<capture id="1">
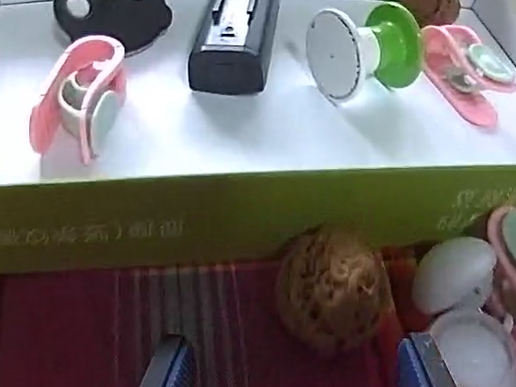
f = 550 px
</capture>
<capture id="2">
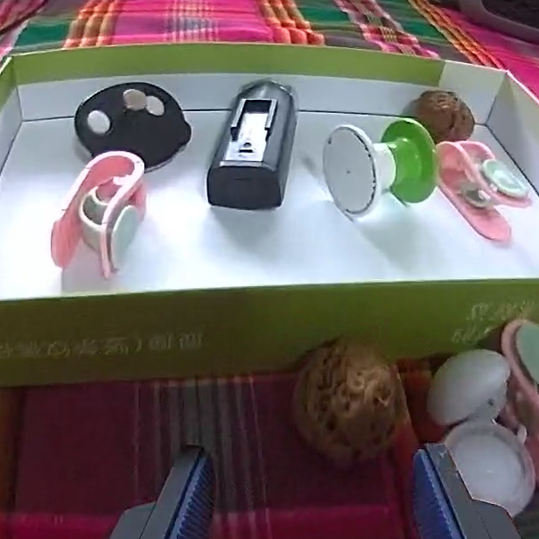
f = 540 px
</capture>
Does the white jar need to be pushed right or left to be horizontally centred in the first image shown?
left

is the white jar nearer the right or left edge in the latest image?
right

